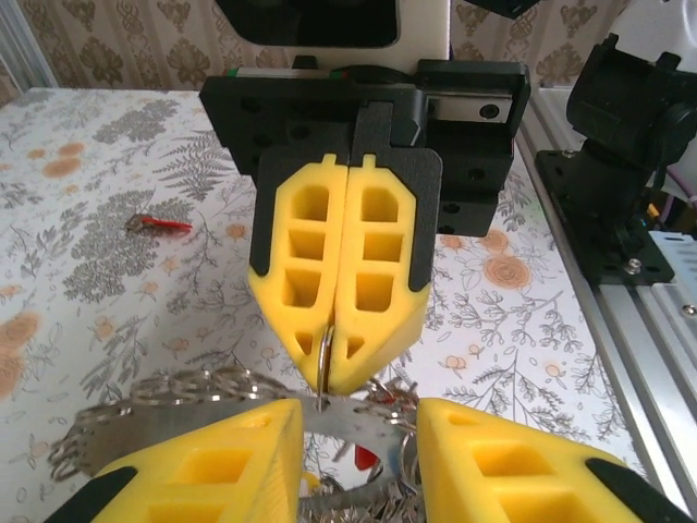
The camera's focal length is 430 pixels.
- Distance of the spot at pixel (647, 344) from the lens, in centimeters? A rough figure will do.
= 31
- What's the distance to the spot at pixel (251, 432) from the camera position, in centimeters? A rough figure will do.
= 7
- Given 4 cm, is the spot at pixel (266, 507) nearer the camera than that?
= No
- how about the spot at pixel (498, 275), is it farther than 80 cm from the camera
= No
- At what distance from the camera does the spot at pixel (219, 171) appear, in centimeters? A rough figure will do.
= 48
